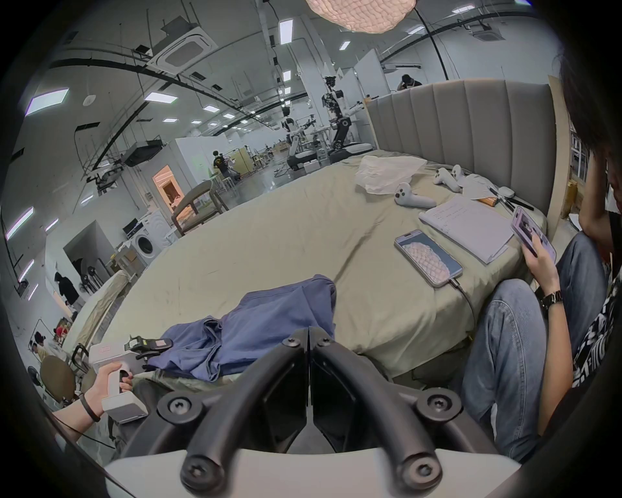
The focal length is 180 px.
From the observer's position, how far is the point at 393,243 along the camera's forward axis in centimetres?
38.1

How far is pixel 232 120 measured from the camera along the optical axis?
6219 mm

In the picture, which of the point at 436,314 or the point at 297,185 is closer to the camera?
the point at 436,314

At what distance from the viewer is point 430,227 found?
37.2 centimetres

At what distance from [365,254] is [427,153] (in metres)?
0.682

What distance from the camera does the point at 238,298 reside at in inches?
16.49

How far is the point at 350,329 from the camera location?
0.873ft

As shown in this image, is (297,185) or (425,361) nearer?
(425,361)

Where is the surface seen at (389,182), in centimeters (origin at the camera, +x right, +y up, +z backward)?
(26.5, 22.7, -55.9)

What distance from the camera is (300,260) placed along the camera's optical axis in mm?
454

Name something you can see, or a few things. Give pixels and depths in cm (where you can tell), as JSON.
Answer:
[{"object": "white controller", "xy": [412, 198], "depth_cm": 45.4}, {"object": "notebook", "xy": [467, 226], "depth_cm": 31.7}, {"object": "seated person", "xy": [525, 337]}, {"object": "shirt", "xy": [256, 330]}, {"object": "phone", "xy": [428, 258], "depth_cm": 30.6}]

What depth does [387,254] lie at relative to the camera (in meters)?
0.365

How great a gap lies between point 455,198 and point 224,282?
709 mm

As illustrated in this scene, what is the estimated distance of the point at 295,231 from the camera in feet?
1.901

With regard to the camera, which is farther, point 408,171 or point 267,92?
point 267,92

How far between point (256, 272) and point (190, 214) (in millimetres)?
7179

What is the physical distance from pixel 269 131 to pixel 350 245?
8.102 m

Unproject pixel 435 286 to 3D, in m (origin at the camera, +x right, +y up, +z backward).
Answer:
(0.207, -0.061, -0.259)
